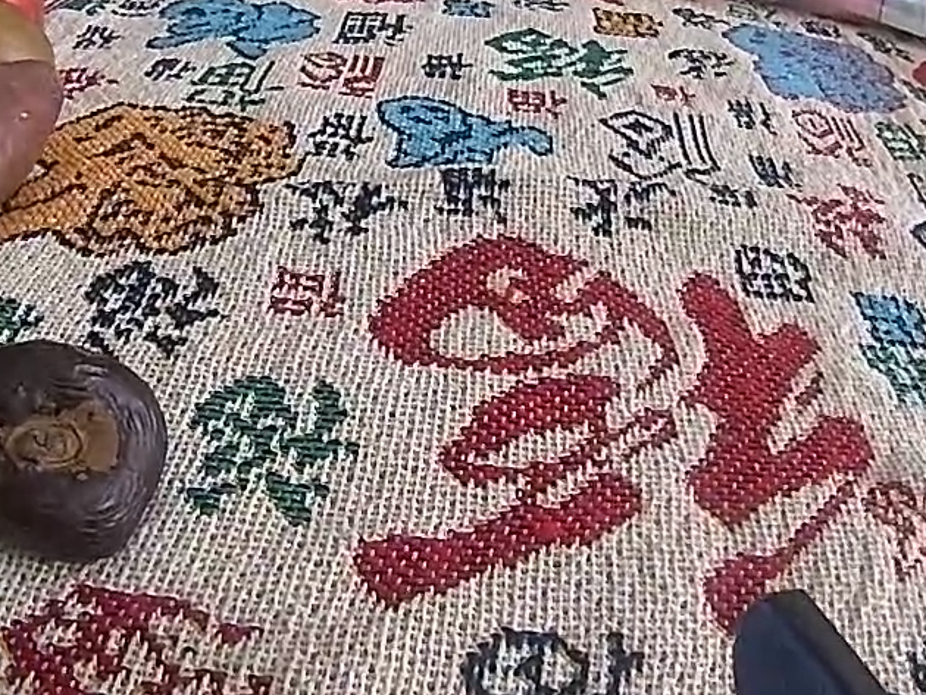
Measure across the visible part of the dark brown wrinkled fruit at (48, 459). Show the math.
True size ≈ 3.8 cm
Edges: (19, 547), (85, 350)
Size in the image = sqrt((85 - 19)^2 + (547 - 350)^2) = 208 px
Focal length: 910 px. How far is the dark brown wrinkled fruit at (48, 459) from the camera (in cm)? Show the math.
Depth = focal length * true size / size in the image = 910 * 3.8 / 208 = 16.6 cm
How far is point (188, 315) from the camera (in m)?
0.218
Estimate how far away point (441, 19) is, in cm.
38.0
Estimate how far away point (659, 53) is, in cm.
36.2
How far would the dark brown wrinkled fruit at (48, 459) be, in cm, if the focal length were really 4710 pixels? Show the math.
Depth = focal length * true size / size in the image = 4710 * 3.8 / 208 = 86.0 cm
